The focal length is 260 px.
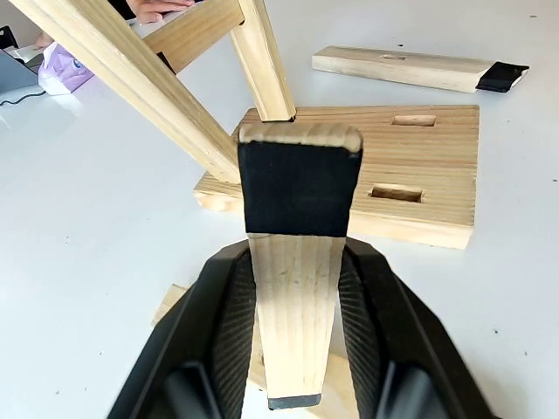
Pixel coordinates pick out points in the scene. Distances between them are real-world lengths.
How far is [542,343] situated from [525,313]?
0.017 m

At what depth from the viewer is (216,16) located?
7.93 inches

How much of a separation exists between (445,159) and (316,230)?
0.173 meters

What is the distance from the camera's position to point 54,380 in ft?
0.664

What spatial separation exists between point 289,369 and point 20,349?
0.264m

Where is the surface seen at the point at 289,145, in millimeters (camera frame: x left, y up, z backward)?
(0, 20, -65)

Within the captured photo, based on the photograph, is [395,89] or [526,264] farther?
[395,89]

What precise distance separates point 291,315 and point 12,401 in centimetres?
26.2

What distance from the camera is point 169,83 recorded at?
0.159 metres

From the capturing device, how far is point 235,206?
244 mm

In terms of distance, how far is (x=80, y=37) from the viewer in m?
0.130

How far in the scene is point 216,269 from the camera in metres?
0.074

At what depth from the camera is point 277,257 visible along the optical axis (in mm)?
82

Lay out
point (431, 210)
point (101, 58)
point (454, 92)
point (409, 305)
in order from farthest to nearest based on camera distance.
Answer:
1. point (454, 92)
2. point (431, 210)
3. point (101, 58)
4. point (409, 305)

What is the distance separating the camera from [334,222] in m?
0.075

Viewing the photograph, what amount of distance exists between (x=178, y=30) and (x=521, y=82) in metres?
0.316

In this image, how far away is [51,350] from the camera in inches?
8.60

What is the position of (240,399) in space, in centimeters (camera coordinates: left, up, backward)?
(1.3, -4.7, -7.3)

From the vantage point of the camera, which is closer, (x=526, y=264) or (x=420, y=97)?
(x=526, y=264)

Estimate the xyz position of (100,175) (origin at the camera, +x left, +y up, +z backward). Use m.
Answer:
(0.253, 0.069, -0.356)

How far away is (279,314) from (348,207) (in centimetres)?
4.9

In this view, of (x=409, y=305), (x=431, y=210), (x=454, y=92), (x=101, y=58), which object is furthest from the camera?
(x=454, y=92)

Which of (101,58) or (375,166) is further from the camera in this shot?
(375,166)
